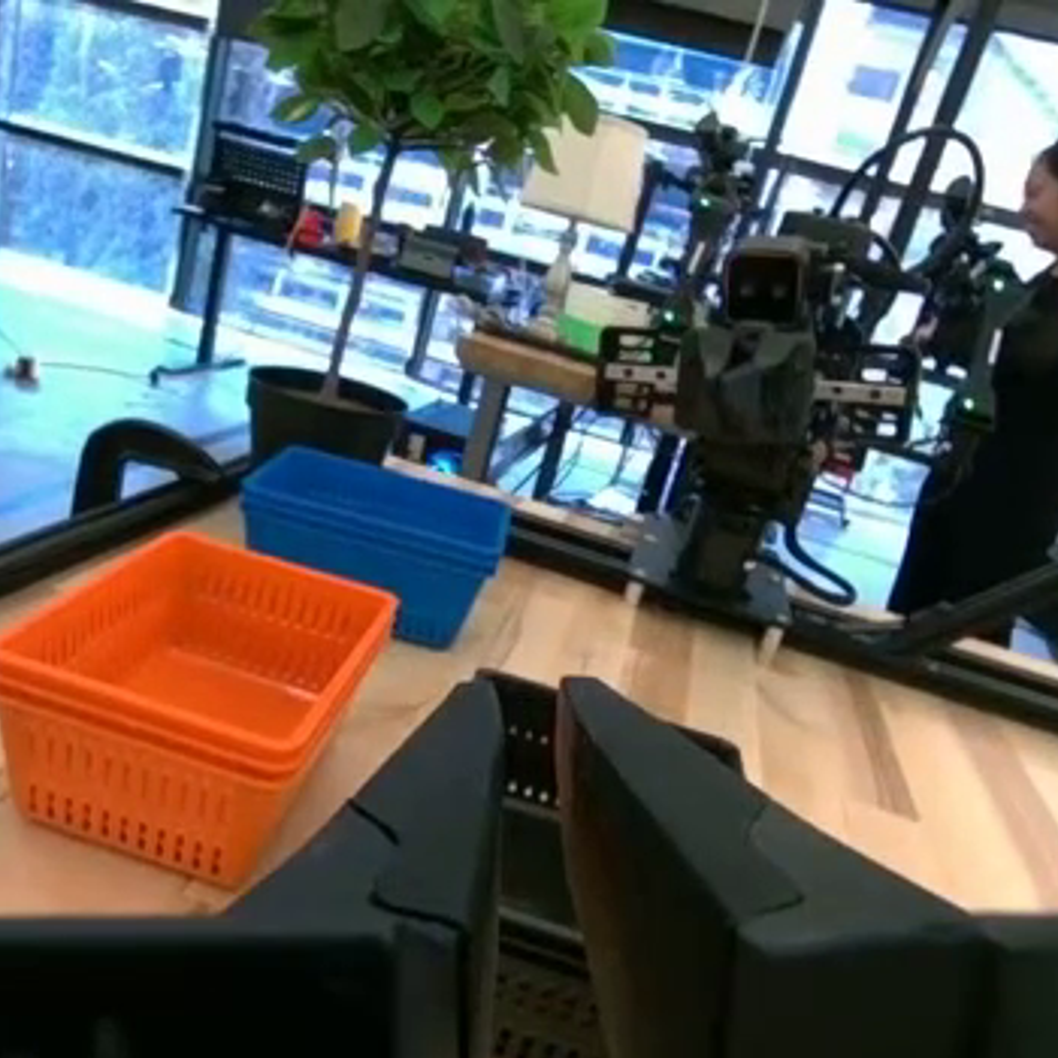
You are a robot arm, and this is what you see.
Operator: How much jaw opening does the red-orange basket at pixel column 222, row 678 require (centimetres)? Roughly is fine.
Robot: 12 cm.
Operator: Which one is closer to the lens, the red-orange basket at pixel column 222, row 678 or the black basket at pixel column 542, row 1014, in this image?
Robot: The black basket.
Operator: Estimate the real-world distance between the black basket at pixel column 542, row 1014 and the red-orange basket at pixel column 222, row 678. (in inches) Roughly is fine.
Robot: 9 in.
